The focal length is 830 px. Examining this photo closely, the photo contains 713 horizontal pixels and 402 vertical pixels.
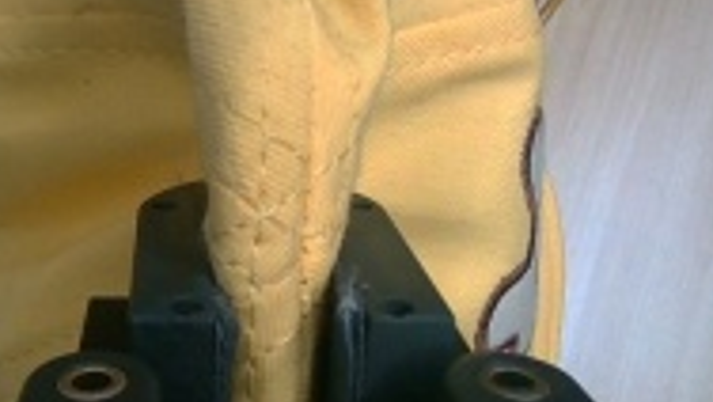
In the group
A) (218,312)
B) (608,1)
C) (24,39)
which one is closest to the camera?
(218,312)

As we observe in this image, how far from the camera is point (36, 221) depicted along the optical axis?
15.2 centimetres

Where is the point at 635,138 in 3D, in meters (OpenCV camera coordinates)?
(0.150, -0.034, 0.501)

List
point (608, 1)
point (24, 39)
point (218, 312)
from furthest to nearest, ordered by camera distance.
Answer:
point (608, 1), point (24, 39), point (218, 312)

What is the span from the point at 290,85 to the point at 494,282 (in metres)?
0.071

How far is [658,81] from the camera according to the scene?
518 millimetres

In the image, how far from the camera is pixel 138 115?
0.456 feet

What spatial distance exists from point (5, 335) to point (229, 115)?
0.088 m

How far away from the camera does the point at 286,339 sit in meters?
0.088

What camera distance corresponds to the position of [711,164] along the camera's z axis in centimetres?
50.4

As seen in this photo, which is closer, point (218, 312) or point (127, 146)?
point (218, 312)

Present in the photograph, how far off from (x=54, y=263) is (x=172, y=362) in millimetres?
79

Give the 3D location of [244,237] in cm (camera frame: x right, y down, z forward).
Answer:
(-1.2, 0.4, 8.6)

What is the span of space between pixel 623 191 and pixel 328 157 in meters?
0.422

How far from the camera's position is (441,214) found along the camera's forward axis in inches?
5.67

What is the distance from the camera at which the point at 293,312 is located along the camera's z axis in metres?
0.088

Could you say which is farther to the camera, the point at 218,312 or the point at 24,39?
the point at 24,39

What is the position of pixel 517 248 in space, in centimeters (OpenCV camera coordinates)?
(2.6, 0.8, 14.9)

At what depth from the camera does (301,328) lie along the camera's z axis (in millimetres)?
90

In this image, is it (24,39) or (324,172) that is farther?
(24,39)

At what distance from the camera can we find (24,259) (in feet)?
0.497

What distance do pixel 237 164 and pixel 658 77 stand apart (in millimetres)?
474
